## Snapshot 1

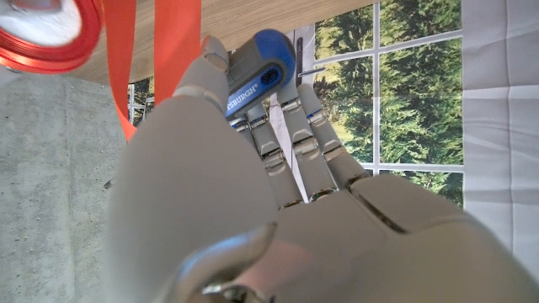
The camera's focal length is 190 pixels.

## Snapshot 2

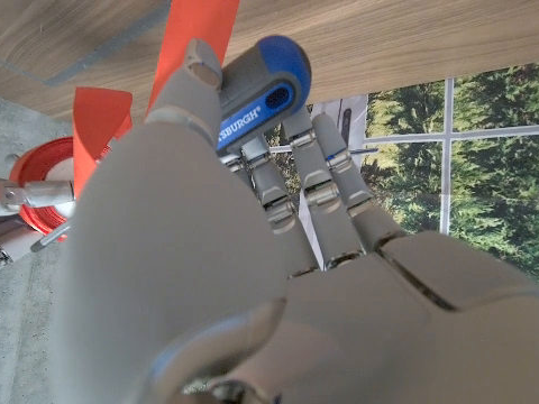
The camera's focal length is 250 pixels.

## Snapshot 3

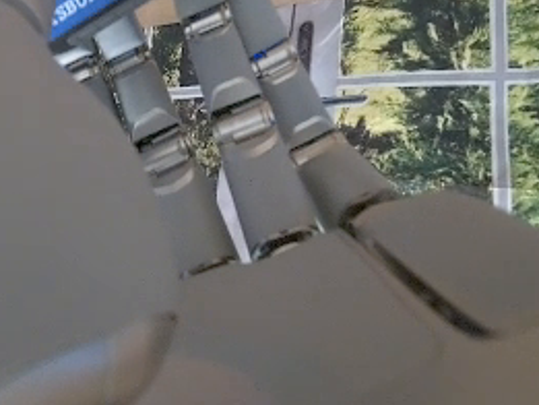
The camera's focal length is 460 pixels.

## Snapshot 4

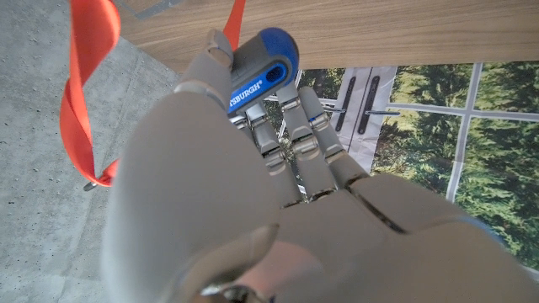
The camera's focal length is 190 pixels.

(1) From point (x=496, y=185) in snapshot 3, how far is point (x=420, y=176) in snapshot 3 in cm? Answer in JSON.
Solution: {"value_cm": 5}
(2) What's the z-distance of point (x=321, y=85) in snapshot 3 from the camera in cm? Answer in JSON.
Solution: {"value_cm": 44}
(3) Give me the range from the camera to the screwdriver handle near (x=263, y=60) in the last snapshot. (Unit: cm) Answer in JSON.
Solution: {"value_cm": 11}
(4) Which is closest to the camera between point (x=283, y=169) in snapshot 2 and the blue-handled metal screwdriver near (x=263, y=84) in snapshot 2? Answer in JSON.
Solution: {"value": "blue-handled metal screwdriver near (x=263, y=84) in snapshot 2"}
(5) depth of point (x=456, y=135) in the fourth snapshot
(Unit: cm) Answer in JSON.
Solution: {"value_cm": 31}
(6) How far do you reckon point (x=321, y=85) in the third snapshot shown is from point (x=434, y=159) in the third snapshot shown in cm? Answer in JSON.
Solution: {"value_cm": 11}
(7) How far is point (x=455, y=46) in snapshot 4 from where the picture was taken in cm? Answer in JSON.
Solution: {"value_cm": 30}
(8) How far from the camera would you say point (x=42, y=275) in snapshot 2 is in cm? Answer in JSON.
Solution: {"value_cm": 70}
